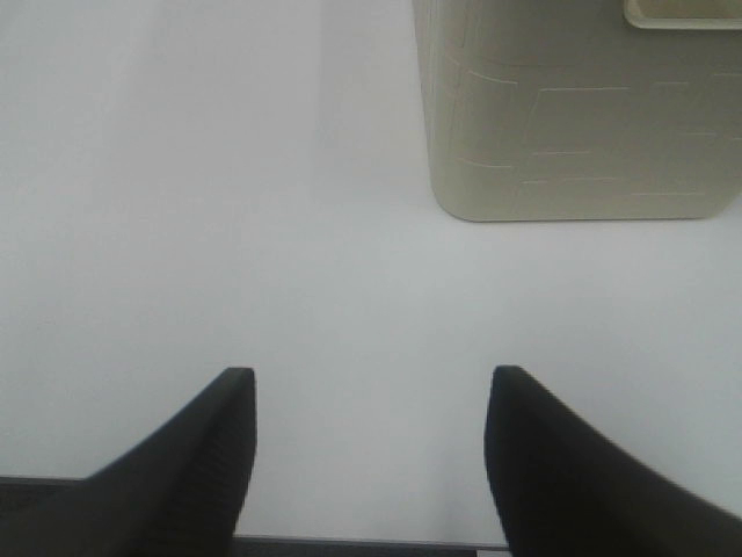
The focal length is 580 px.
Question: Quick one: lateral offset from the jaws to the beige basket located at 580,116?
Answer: Right 0.116 metres

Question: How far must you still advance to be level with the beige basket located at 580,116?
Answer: Roughly 0.216 metres

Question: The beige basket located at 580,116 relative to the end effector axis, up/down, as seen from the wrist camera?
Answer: Up 0.032 metres

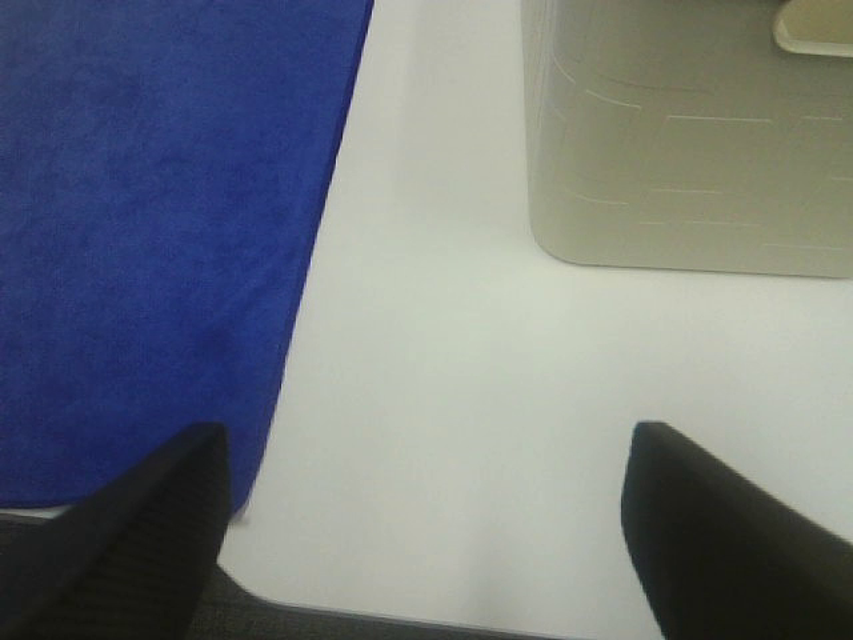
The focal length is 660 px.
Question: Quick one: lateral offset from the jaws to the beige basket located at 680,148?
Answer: Right 0.121 metres

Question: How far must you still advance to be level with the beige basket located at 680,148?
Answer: Roughly 0.210 metres

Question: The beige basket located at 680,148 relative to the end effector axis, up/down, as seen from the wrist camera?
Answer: Up 0.026 metres

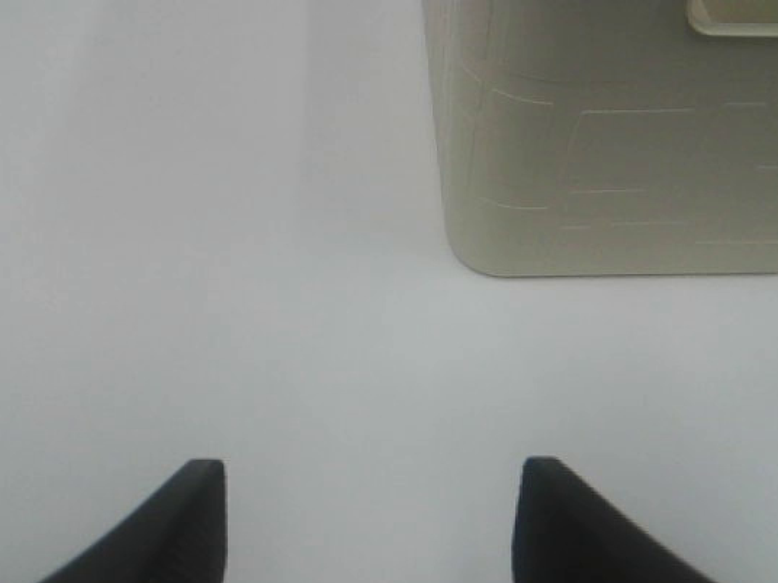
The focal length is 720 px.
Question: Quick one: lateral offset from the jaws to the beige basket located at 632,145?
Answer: Right 0.116 metres

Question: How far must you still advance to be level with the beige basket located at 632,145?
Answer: Roughly 0.216 metres

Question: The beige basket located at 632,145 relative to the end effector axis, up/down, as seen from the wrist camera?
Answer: Up 0.032 metres

